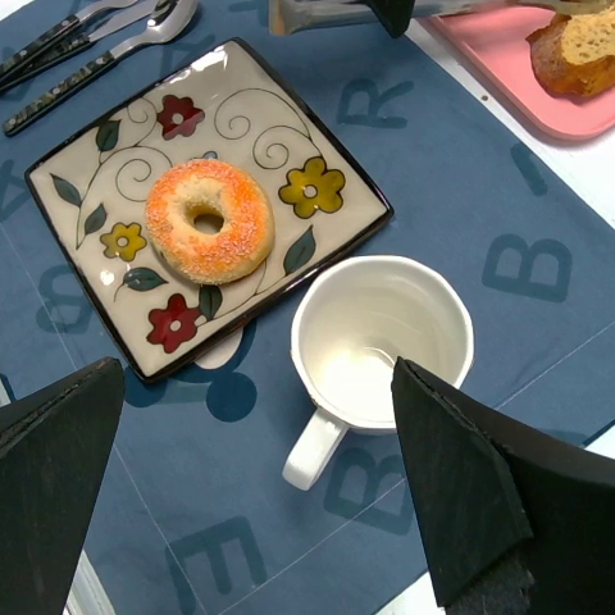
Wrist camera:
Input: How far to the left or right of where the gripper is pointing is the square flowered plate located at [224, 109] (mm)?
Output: Roughly 39 mm to the left.
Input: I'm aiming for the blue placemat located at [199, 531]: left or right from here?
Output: Hmm, left.
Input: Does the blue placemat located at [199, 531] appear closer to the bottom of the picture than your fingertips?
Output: Yes.
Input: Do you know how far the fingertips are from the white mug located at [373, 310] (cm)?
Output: My estimate: 14.6 cm.
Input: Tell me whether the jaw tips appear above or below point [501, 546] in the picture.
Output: The jaw tips appear above point [501, 546] in the picture.
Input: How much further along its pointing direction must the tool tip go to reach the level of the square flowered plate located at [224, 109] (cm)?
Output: Roughly 30.0 cm ahead of the tips.
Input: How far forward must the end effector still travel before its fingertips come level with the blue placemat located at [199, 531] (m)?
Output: Roughly 0.012 m.
